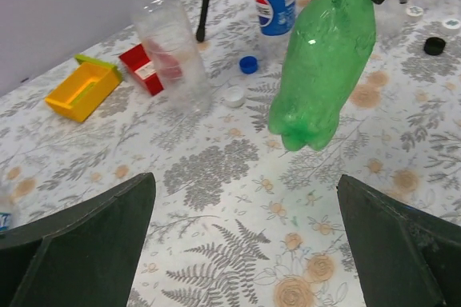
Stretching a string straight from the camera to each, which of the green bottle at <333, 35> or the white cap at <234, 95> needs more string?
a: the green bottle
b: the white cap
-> b
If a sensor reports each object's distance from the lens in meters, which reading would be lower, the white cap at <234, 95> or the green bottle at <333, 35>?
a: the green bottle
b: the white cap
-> a
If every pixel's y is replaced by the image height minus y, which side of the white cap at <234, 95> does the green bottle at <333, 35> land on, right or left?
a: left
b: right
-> b
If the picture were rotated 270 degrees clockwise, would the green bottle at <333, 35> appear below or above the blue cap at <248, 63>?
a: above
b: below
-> a
